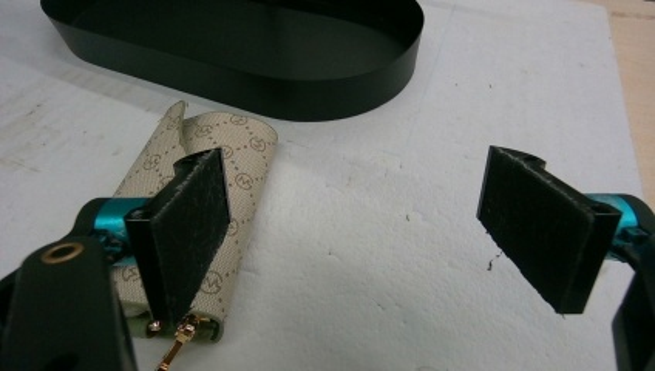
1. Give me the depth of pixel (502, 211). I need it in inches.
3.7 inches.
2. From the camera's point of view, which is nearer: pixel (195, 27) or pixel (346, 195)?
Pixel (346, 195).
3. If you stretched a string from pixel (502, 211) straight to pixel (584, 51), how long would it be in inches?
9.6 inches.
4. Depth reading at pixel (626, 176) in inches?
7.0 inches.
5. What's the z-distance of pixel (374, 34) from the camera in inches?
10.6 inches.
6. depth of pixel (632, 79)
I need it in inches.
9.2 inches.
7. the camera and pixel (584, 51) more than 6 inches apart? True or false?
True.
